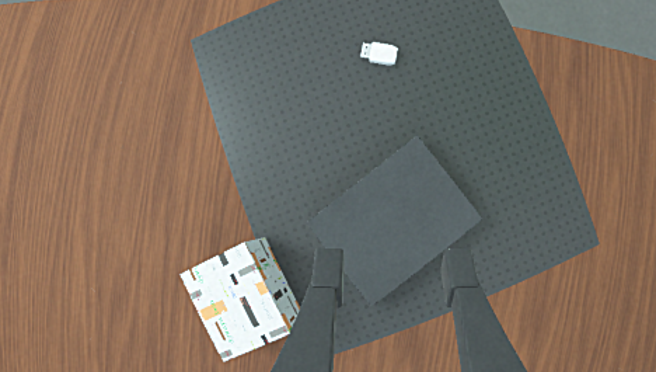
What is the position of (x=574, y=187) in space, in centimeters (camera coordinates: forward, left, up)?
(38.8, -23.7, -0.2)

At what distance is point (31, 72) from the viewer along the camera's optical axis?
472 millimetres

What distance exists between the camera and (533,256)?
390 mm

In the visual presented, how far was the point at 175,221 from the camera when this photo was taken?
1.430 feet

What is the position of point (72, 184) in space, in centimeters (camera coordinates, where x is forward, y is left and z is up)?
(45.5, 29.2, 0.0)

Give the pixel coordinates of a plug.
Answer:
[379,54]

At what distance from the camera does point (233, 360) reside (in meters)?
0.42

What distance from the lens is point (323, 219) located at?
1.296ft

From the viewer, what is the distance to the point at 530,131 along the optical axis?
15.58 inches

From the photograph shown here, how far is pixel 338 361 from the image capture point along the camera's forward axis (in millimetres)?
409

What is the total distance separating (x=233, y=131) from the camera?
43.1cm

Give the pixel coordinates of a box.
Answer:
[395, 221]
